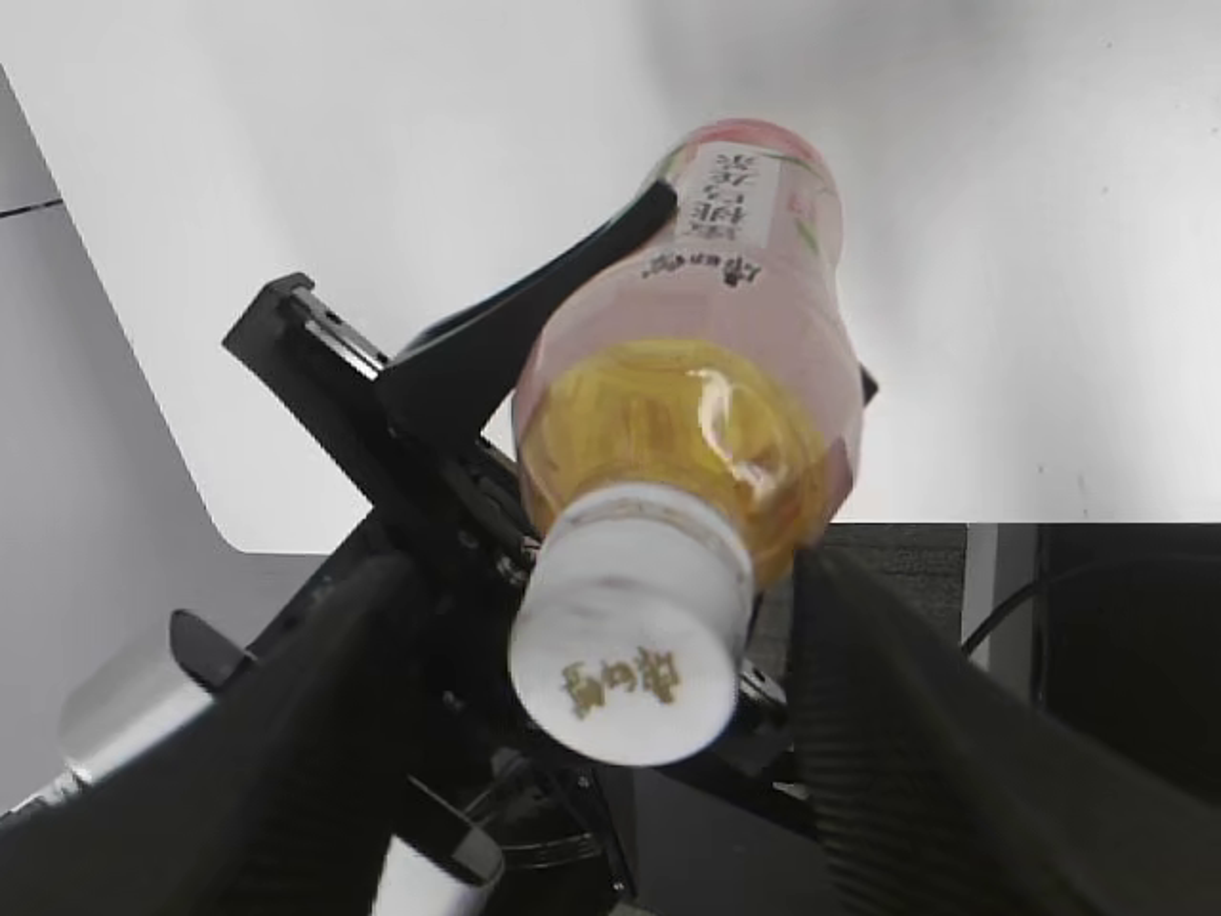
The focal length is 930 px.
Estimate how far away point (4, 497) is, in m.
0.686
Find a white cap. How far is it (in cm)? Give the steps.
Location: (630, 630)
Opposite edges: (607, 762), (655, 486)
Apparent size = √((655 - 607)² + (762 - 486)²) = 280 px
Physical size ≈ 3.4 cm
Distance = focal length × physical size / apparent size = 930 × 3.4 / 280 = 11.3 cm
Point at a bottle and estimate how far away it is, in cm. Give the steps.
Location: (689, 401)
Opposite edges: (531, 360), (830, 518)
Apparent size = √((830 - 531)² + (518 - 360)²) = 338 px
Physical size ≈ 5.4 cm
Distance = focal length × physical size / apparent size = 930 × 5.4 / 338 = 14.9 cm
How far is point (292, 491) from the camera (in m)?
0.641
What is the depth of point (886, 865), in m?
0.088
